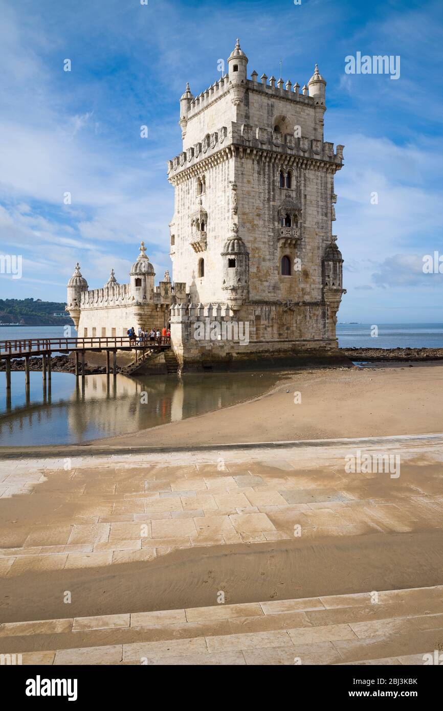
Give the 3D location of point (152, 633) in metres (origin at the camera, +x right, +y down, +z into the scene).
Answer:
(-0.62, 2.51, 4.46)

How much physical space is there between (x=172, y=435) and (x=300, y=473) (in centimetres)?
741

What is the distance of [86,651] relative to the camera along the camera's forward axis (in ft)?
13.7

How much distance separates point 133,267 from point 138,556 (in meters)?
30.8

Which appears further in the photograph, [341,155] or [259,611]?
[341,155]

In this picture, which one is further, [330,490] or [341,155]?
[341,155]

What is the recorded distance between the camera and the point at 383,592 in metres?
5.18

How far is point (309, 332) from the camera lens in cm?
3431

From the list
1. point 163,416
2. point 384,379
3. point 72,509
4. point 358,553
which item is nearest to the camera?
point 358,553

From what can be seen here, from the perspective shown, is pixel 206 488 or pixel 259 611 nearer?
pixel 259 611

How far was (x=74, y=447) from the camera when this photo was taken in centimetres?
1265

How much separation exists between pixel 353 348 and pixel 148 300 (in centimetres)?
3452

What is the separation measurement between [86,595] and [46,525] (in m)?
1.87

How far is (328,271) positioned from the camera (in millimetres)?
34344

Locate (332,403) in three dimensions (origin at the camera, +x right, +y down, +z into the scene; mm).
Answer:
(4489, 1930, 19922)

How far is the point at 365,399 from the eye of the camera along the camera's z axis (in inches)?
800

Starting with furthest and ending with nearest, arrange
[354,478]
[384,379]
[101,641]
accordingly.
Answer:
[384,379] → [354,478] → [101,641]

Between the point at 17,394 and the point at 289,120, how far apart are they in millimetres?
24666

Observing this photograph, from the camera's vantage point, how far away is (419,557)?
19.5 feet

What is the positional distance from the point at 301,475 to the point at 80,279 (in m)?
40.2

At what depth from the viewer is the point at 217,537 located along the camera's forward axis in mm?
6438

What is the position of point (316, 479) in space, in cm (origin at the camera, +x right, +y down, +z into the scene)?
(165, 215, 855)

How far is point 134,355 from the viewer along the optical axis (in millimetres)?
35531
